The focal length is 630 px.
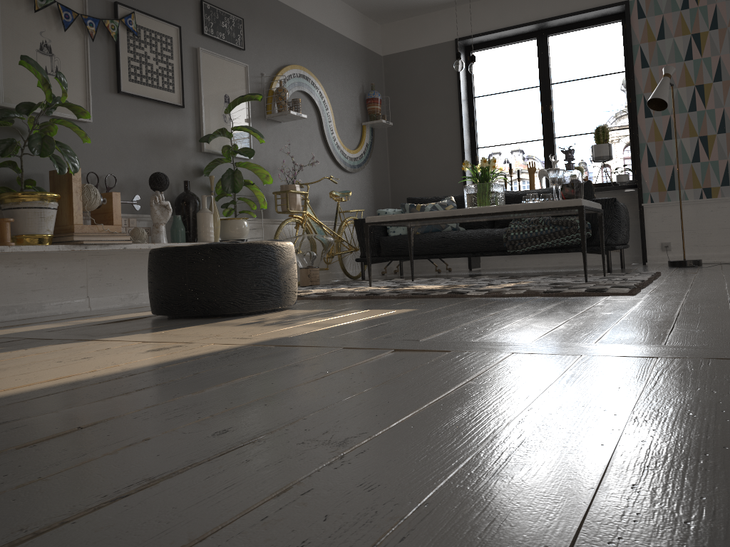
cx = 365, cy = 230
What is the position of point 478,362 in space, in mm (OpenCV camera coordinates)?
(254, 296, 1409)

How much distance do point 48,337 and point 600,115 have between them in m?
37.0

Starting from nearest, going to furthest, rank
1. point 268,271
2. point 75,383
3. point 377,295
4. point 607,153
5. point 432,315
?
point 75,383, point 432,315, point 268,271, point 377,295, point 607,153

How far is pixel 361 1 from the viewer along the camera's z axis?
271 inches

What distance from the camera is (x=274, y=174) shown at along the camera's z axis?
5573mm

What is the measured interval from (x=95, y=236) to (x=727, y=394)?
3316 mm

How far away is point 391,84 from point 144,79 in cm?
378

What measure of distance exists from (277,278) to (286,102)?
9.21ft

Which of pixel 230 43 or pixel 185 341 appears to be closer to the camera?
pixel 185 341

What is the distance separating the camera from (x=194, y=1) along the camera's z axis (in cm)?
484

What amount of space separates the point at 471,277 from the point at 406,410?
4067 millimetres

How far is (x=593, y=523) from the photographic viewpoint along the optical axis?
1.88 ft

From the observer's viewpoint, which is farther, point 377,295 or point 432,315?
point 377,295

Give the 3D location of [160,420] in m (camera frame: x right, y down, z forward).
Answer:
(-0.34, 0.31, 1.04)

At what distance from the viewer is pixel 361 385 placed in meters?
1.25

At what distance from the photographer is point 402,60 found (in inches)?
295

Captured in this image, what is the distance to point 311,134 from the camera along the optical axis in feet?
20.2

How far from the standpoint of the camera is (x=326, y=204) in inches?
248

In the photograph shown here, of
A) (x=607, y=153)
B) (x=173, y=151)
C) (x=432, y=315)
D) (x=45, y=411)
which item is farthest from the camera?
(x=607, y=153)

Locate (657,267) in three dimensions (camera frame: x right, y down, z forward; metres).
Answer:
(2.53, 0.32, 5.45)

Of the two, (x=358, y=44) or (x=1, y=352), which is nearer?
(x=1, y=352)

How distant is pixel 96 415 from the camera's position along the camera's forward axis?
1.09m

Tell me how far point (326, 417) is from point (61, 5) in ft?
11.9
